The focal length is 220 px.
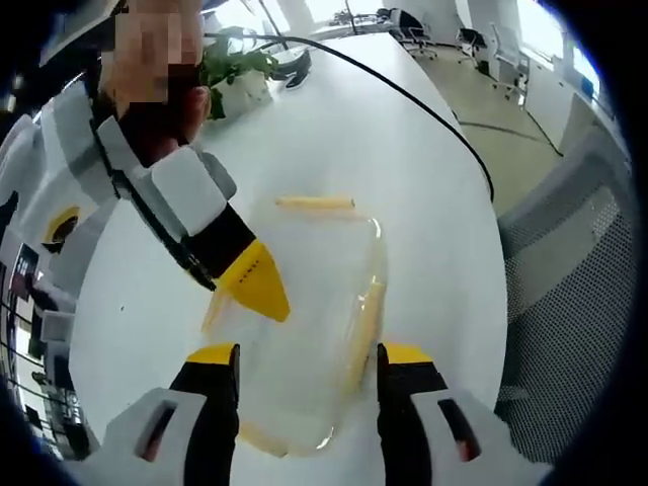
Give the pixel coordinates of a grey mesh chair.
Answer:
(577,284)

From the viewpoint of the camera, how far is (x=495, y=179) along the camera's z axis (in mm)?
1014

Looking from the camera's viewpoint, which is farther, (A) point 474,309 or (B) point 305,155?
(B) point 305,155

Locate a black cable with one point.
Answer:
(425, 106)

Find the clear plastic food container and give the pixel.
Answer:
[314, 324]

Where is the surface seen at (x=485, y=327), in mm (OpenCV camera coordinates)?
(154, 75, 139)

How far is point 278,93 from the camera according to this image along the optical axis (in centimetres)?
51.2

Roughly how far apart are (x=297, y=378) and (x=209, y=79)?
611mm

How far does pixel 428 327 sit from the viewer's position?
159 mm

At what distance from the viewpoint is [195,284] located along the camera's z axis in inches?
10.18

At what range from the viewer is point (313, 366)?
0.17 m

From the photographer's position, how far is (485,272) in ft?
0.53

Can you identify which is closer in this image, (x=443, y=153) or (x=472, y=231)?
(x=472, y=231)

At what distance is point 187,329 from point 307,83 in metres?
0.65

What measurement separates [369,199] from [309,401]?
0.22 meters

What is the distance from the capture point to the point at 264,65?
0.40 metres

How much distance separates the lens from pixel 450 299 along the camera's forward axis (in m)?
0.16

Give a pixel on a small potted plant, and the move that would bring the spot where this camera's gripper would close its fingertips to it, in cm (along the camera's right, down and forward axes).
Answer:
(238,76), offset (-20.3, -49.3, 27.9)

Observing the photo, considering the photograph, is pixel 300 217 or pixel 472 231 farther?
pixel 300 217

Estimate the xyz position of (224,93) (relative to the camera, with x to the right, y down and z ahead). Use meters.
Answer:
(-0.247, -0.405, 0.427)

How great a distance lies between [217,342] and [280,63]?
838 mm
